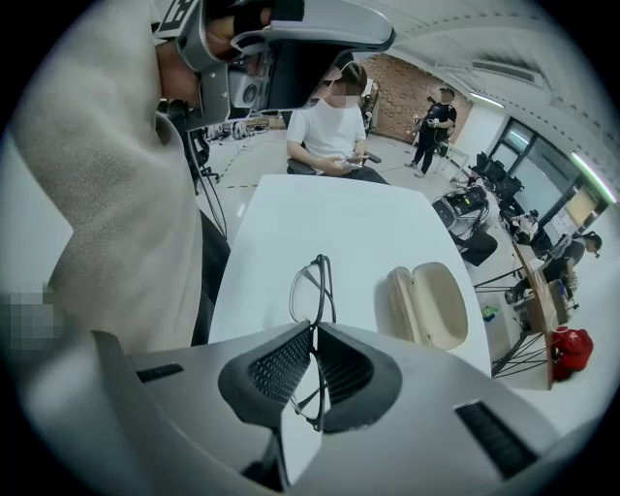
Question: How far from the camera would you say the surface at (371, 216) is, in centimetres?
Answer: Roughly 37.1 centimetres from the viewpoint.

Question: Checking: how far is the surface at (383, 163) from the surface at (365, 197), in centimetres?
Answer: That's roughly 282.5 centimetres.

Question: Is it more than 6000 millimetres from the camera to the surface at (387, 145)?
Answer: No

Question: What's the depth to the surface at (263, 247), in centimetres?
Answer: Maybe 29.2 centimetres.

